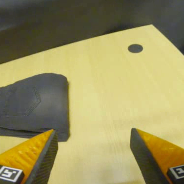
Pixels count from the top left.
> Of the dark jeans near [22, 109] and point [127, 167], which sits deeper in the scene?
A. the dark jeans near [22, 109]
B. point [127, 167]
A.
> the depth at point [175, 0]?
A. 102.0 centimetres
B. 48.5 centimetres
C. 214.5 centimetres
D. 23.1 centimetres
B.
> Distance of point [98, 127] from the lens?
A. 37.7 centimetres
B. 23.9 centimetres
A.
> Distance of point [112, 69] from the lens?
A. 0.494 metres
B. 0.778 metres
A.
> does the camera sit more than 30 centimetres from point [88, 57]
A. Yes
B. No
A.
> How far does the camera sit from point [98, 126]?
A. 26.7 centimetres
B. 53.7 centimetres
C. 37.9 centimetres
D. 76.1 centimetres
C.
